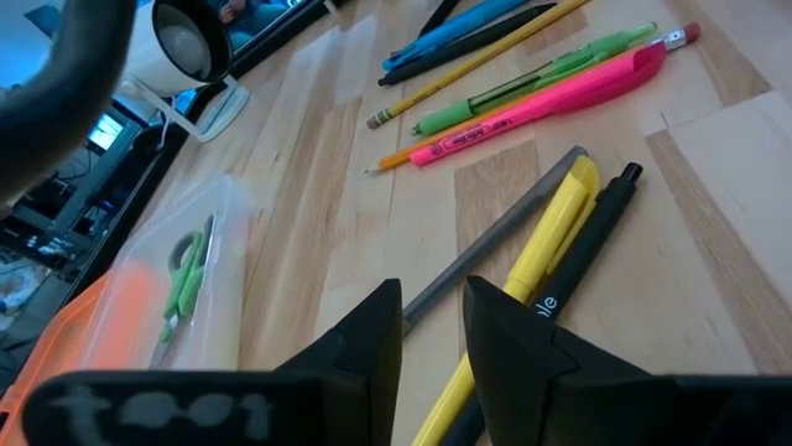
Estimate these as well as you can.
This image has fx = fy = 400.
Would moving the gripper 0.1m in its pointing direction leave it still before the yellow pen @ (573, 202)? (yes/no) no
Would moving the gripper 0.052m in its pointing direction leave it still before the green pen @ (616, 42)? (yes/no) yes
Would moving the gripper 0.1m in its pointing direction leave it still before the yellow pencil @ (510, 41)? (yes/no) yes
Would moving the gripper 0.056m in its pointing direction leave it still before the pink pen @ (620, 74)? (yes/no) yes
How far do I shift left or right to line up with the pink pen @ (620, 74) (m)? Digits only. Positive means right. 0.092
In which direction and by how much should the end effector translate sideways to align with the green pen @ (616, 42) (m)? Digits only. Count right as positive. 0.099
is the yellow pen @ (573, 202) more right than the gripper fingers
(yes/no) yes
